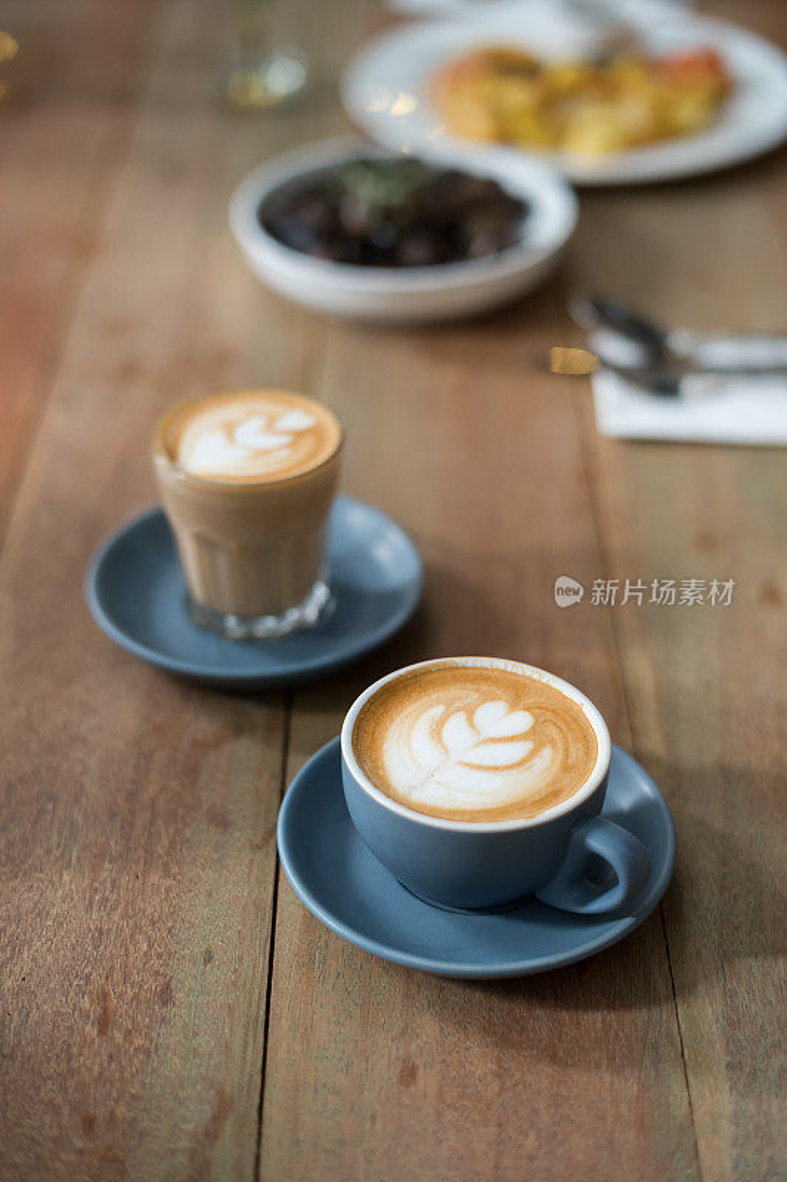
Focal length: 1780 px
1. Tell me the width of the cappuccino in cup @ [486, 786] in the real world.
The cappuccino in cup @ [486, 786] is roughly 0.086 meters across.
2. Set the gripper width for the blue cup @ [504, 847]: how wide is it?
The width across the blue cup @ [504, 847] works out to 0.103 meters.
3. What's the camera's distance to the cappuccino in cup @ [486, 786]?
The camera depth at the cappuccino in cup @ [486, 786] is 0.595 meters.
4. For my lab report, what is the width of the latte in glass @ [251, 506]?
The real-world width of the latte in glass @ [251, 506] is close to 0.067 meters.
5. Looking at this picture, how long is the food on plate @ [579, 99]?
End to end, the food on plate @ [579, 99] spans about 0.202 meters.
